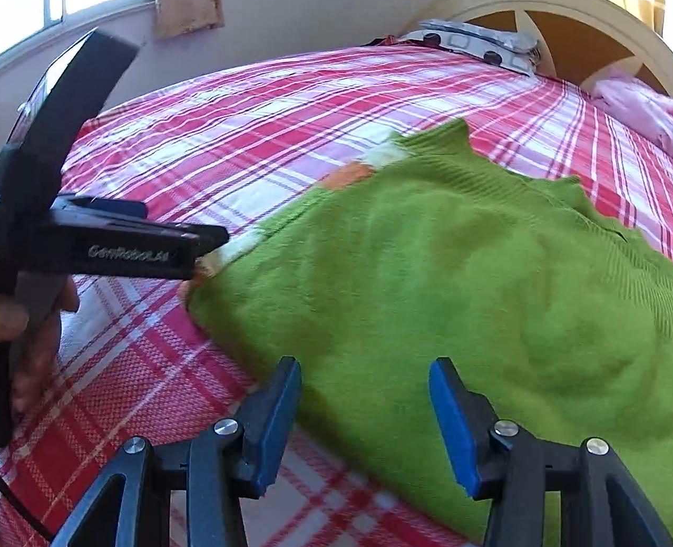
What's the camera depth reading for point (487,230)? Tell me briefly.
The distance from the camera to point (487,230) is 17.9cm.
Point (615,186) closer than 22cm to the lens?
No
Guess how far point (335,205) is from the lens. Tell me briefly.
The range from the camera to point (335,205) is 18.3cm.
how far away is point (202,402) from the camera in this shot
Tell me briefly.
Point (202,402) has a depth from the camera of 12.8cm.
